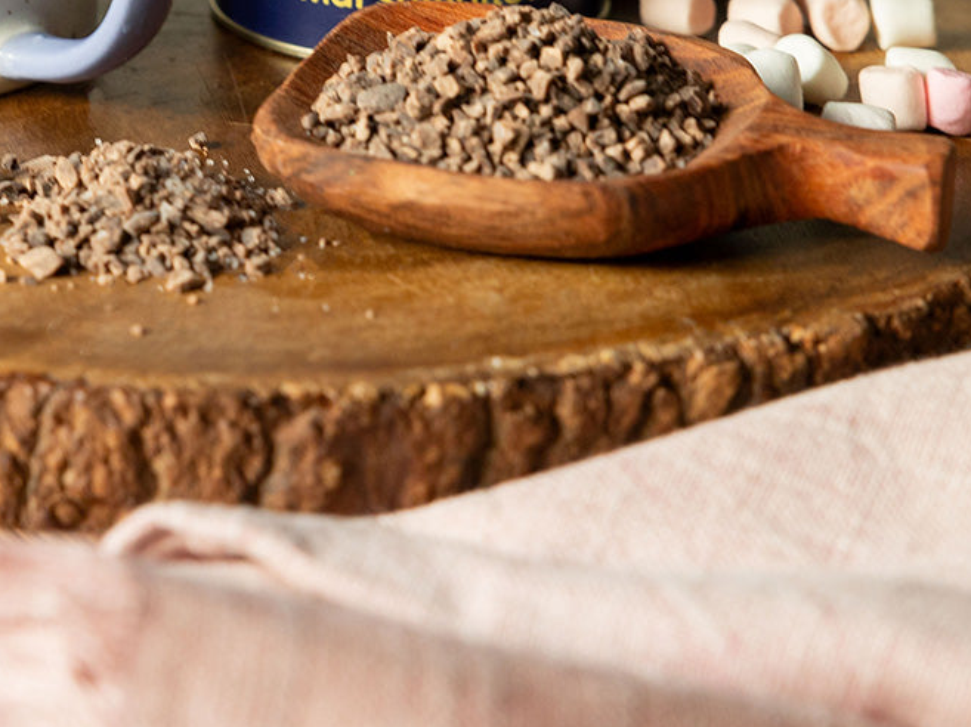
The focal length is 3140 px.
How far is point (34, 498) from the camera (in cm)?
57.3
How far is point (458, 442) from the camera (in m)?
0.568
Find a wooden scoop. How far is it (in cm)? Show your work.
Location: (618, 207)
Edges: (257, 142), (949, 189)
Apparent span = √((949 − 257)² + (189 − 142)²) = 694 px
Real span ≈ 13.2 cm
Depth = focal length × real span ÷ apparent span = 3140 × 13.2 ÷ 694 = 59.7 cm
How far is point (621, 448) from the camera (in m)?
0.574
